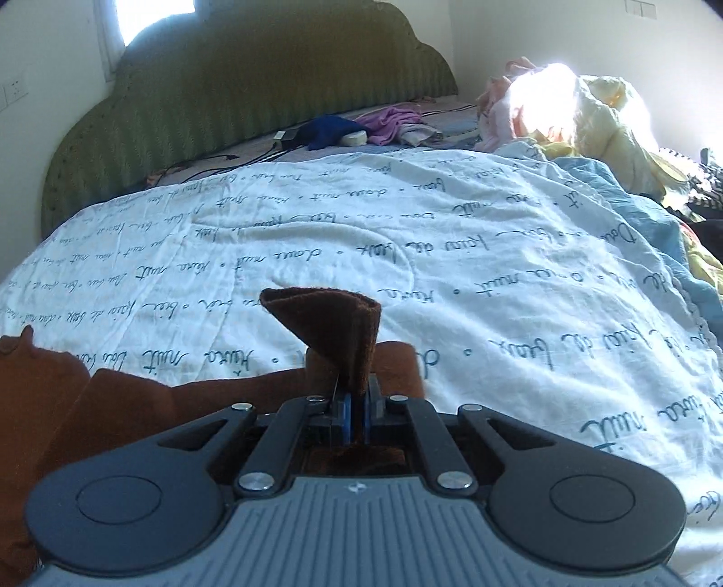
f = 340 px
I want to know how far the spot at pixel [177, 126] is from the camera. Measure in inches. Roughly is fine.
34 inches

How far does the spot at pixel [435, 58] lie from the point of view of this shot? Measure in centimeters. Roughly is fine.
144 centimeters

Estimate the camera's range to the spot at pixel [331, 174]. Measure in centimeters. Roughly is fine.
45 centimeters

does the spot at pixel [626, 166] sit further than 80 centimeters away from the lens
no

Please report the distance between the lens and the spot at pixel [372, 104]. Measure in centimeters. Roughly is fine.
134 centimeters

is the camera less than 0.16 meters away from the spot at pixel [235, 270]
no

